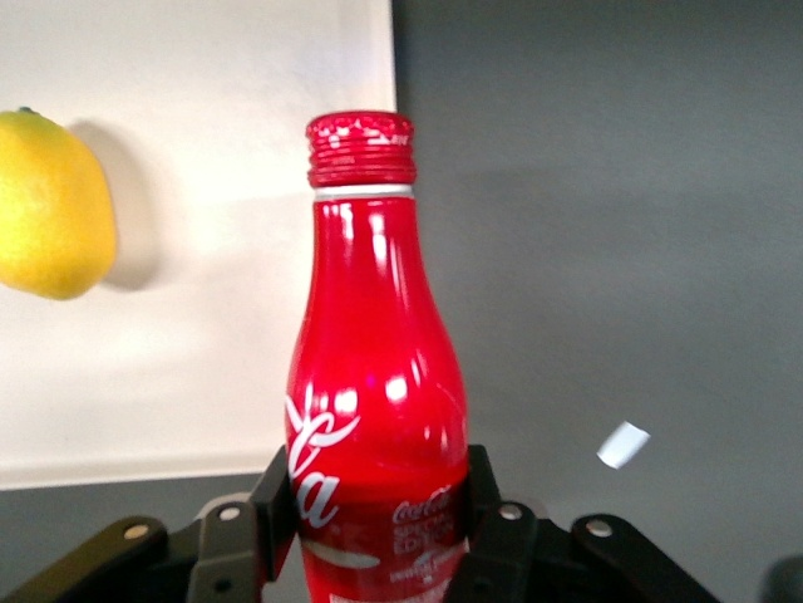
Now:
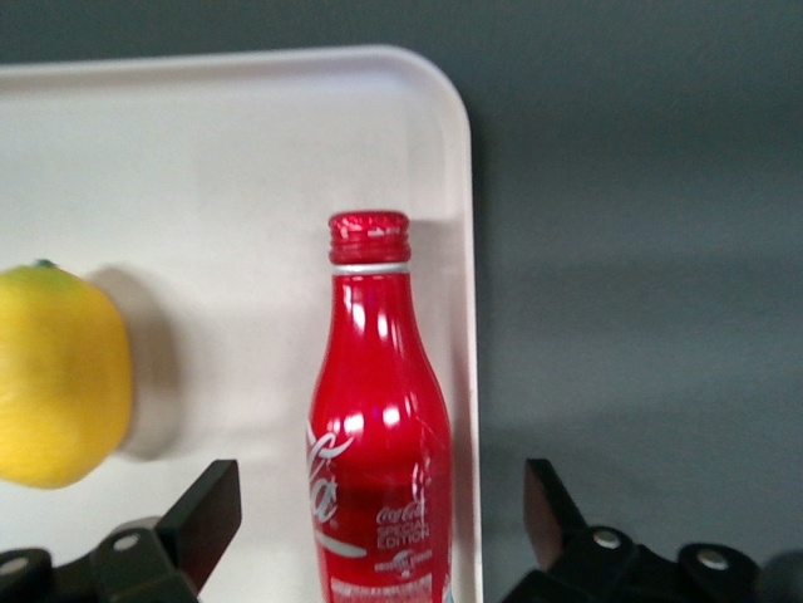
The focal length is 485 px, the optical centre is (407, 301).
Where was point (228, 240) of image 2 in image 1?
[189, 96]
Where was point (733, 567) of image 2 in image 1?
on the gripper
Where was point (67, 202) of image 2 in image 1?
[37, 59]
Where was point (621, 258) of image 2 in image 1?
[518, 113]
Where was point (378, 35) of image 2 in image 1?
out of view
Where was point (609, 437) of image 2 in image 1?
[507, 262]
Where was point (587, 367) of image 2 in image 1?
[490, 205]
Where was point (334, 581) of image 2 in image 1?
moved
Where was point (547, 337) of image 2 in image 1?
[458, 180]
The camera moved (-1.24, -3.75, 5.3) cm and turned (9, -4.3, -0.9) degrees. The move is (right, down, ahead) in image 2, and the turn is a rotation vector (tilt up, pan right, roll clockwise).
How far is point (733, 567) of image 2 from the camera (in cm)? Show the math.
Match in image 1: it moves with the camera, so can't triangulate
Depth by eye ≈ 8.4 cm
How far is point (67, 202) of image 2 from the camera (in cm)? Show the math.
Match in image 1: (37, 59)
Lens distortion: small
Without the rotation = (37, 59) rotated by (-9, 4.3, 0.9) degrees = (114, 152)
Parallax in y = 152 - 202 = -50 px
Pixels from centre = 152 - 301 = -149 px
Depth = (focal length × move down - pixels from centre × move ahead) / parallax = (485 × (-3.75) - (-149) × 5.3) / (-50) = (-1818.75 - (-789.7)) / (-50) = -1029.05 / (-50) = 20.6 cm
